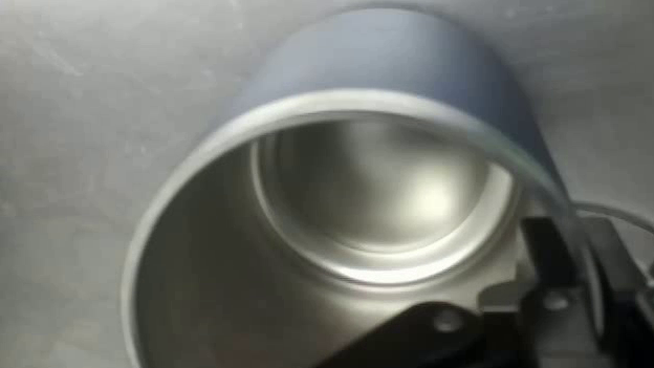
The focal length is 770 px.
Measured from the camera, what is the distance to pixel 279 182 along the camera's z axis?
0.225 m

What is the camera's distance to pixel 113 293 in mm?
263

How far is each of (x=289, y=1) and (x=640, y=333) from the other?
0.138 m

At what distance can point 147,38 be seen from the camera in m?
0.229

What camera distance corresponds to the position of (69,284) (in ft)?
0.867

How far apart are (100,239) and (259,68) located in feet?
0.280

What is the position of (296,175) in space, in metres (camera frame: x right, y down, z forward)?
(-0.008, -0.002, 0.225)

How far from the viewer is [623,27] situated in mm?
204

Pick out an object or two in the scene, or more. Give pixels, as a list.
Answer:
- cup (393, 49)

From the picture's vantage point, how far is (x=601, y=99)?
213 mm

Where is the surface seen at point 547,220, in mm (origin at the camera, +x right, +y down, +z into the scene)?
(47, 8, 159)

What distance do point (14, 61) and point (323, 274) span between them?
0.109 metres

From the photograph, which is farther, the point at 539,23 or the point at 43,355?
the point at 43,355

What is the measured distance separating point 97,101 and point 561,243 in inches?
5.88

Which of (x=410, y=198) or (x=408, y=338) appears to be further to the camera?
(x=410, y=198)

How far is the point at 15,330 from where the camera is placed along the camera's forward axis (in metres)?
0.274

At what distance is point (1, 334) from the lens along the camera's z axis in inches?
10.85
